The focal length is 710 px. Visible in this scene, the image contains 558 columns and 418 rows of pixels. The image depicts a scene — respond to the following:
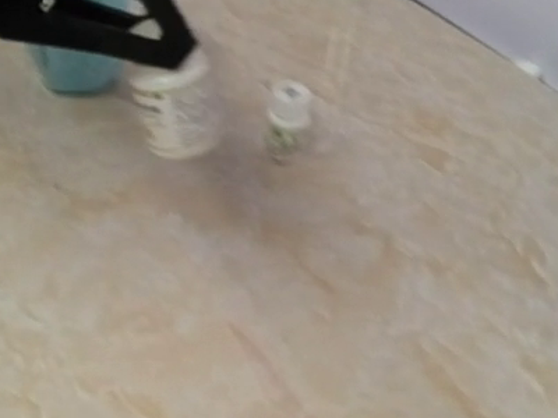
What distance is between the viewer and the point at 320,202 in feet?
1.511

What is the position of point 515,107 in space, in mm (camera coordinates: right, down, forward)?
(203, -87, 595)

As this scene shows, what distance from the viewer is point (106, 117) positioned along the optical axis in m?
0.510

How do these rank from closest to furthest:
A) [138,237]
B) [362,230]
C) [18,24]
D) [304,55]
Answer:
[18,24]
[138,237]
[362,230]
[304,55]

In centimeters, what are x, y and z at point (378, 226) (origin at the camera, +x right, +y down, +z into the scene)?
(6.3, 1.1, 44.9)

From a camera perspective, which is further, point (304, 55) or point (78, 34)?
point (304, 55)

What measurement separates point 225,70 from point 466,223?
0.800ft

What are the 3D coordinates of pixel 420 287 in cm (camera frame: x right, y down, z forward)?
(8.2, 4.6, 40.9)

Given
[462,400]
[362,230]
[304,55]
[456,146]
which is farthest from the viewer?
[304,55]

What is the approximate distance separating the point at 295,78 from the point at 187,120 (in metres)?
0.288

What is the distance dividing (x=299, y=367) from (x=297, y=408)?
0.026 metres

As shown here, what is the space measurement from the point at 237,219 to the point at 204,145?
12.0cm

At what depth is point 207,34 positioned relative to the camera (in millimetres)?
636

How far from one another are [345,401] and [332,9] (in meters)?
0.479

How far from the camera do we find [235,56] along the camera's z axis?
0.608 meters

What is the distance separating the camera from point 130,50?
0.928 feet

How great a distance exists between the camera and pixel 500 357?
0.373m

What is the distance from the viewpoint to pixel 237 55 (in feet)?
2.003

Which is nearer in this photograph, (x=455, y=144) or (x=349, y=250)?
(x=349, y=250)

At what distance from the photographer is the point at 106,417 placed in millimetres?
316

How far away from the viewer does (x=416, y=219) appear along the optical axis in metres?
0.459

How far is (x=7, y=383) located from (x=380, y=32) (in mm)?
495

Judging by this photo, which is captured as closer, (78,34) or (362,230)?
(78,34)
